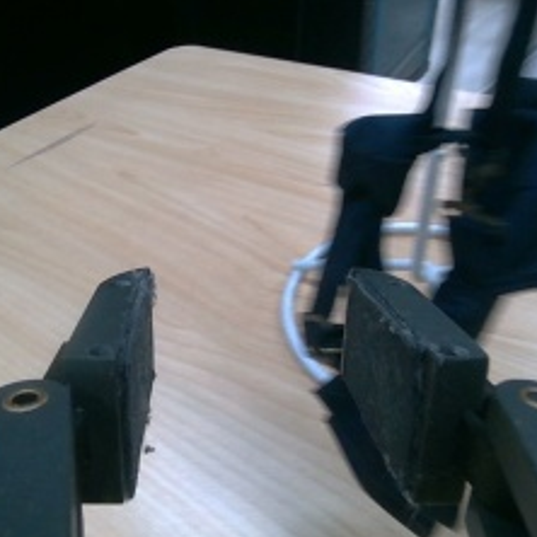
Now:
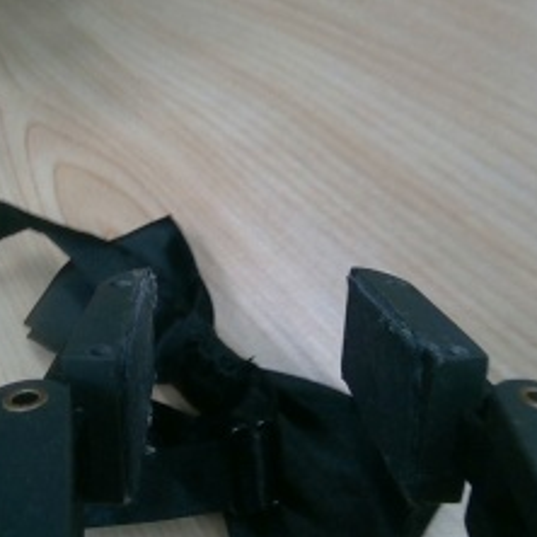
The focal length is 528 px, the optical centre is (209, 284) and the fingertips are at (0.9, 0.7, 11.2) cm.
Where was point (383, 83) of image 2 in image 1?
[38, 285]
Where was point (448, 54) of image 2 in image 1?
[77, 261]
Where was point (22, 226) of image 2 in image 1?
out of view
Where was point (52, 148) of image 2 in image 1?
out of view
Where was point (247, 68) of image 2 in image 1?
out of view
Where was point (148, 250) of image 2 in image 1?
out of view
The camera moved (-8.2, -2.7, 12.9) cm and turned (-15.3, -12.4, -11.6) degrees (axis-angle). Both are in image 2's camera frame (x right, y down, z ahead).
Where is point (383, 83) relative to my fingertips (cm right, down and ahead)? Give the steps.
In image 1: (38, 285)
Lens distortion: small
With the camera's turn undone = (38, 285) rotated by (15.3, 12.4, 11.6) degrees = (171, 121)
Disparity in x = 171 - 383 = -212 px
Pixels from centre = 171 - 209 = -38 px
Depth = (focal length * move right - pixels from centre * move ahead) / disparity = (528 * (-8.2) - (-38) * 12.9) / (-212) = (-4329.6 - (-490.2)) / (-212) = -3839.4 / (-212) = 18.1 cm
Right of the camera = (x - centre x) * depth / focal length = (383 - 209) * 18.1 / 528 = 6.0 cm
Down from the camera = (y - centre y) * depth / focal length = (83 - 284) * 18.1 / 528 = -6.9 cm
From the fingertips = (right, down, depth) - fingertips = (6.0, -6.9, 18.1) - (0.9, 0.7, 11.2) = (5.1, -7.6, 6.9) cm
Between the fingers? no
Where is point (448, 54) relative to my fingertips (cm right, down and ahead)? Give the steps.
In image 1: (77, 261)
Lens distortion: small
With the camera's turn undone = (77, 261) rotated by (15.3, 12.4, 11.6) degrees = (212, 102)
Disparity in x = 212 - 448 = -236 px
Pixels from centre = 212 - 209 = 3 px
Depth = (focal length * move right - pixels from centre * move ahead) / disparity = (528 * (-8.2) - 3 * 12.9) / (-236) = (-4329.6 - 38.7) / (-236) = -4368.3 / (-236) = 18.5 cm
Right of the camera: about 8.5 cm
Down from the camera: about -8.2 cm
From the fingertips = (right, down, depth) - fingertips = (8.5, -8.2, 18.5) - (0.9, 0.7, 11.2) = (7.6, -8.9, 7.3) cm
Between the fingers? no
